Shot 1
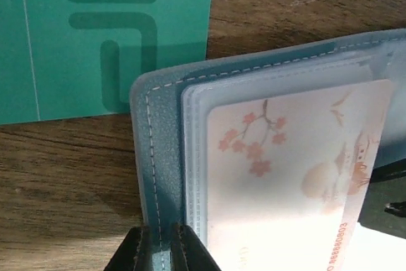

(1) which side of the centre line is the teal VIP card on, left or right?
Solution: left
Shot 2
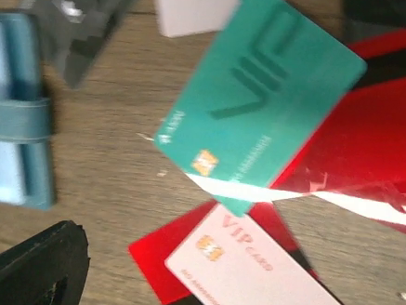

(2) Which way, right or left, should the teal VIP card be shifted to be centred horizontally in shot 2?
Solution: left
